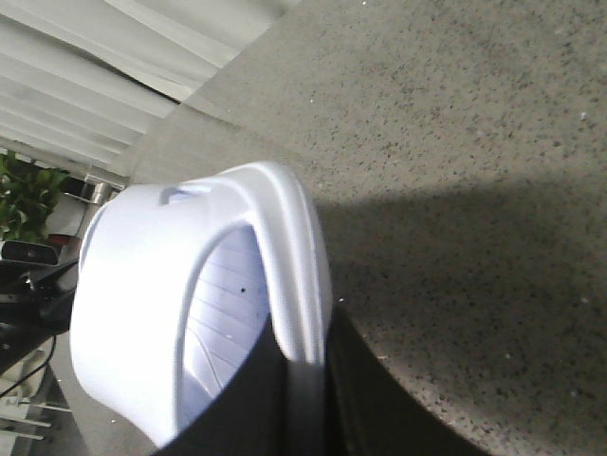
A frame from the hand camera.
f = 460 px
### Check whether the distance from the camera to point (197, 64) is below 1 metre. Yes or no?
yes

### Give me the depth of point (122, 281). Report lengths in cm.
15 centimetres

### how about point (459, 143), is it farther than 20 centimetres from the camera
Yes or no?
yes

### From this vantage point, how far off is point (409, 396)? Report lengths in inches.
3 inches

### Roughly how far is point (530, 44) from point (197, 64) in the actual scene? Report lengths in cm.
64 centimetres

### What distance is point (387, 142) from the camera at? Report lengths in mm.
341 millimetres

